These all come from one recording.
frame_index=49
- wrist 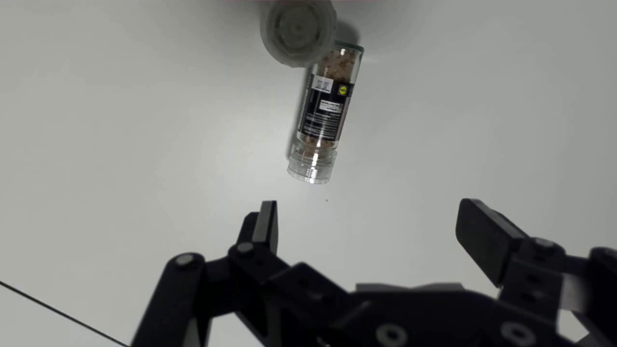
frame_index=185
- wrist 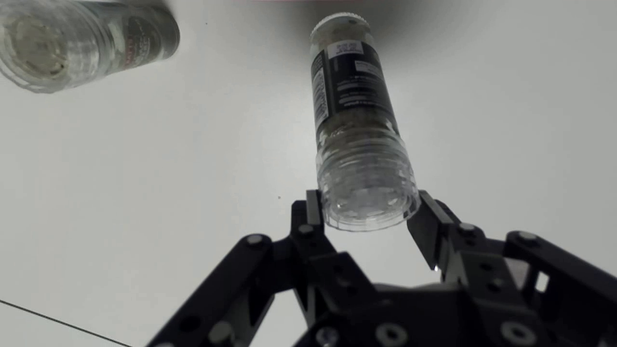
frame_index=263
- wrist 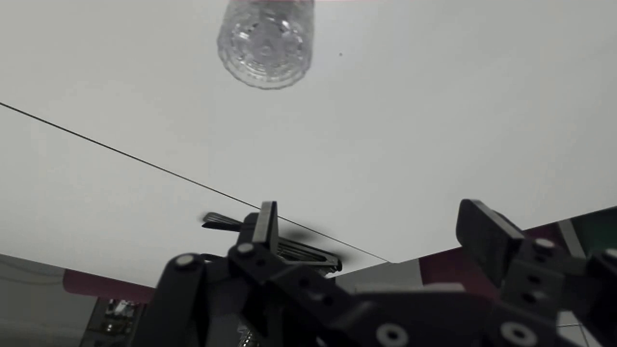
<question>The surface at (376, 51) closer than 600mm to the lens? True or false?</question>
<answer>True.</answer>
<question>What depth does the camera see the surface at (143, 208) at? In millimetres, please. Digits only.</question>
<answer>592</answer>
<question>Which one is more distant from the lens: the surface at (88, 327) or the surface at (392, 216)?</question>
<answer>surface at (88, 327)</answer>
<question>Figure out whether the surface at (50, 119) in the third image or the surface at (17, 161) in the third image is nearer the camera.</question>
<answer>surface at (50, 119) in the third image</answer>
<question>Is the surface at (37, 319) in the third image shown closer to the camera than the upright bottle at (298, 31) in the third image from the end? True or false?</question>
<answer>False.</answer>
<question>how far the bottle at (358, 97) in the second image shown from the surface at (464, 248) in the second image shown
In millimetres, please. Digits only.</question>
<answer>85</answer>
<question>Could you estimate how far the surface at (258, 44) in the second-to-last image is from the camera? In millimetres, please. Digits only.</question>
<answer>274</answer>
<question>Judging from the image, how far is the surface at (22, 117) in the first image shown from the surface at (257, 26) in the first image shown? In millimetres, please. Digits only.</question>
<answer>237</answer>
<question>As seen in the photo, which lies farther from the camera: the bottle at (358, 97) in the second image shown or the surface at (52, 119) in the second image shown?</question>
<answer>surface at (52, 119) in the second image shown</answer>
